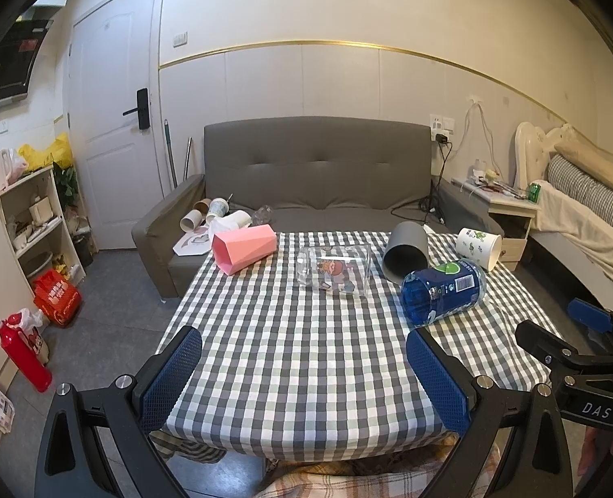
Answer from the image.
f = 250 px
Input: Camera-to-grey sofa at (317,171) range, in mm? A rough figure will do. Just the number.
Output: 1150
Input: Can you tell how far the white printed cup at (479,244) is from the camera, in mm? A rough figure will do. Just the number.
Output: 371
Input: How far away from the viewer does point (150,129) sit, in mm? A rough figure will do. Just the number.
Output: 1115
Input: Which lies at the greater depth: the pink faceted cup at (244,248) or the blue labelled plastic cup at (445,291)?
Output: pink faceted cup
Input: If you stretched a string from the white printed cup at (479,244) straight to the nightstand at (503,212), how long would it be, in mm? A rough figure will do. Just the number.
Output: 947
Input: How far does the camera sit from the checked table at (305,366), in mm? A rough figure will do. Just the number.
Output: 239
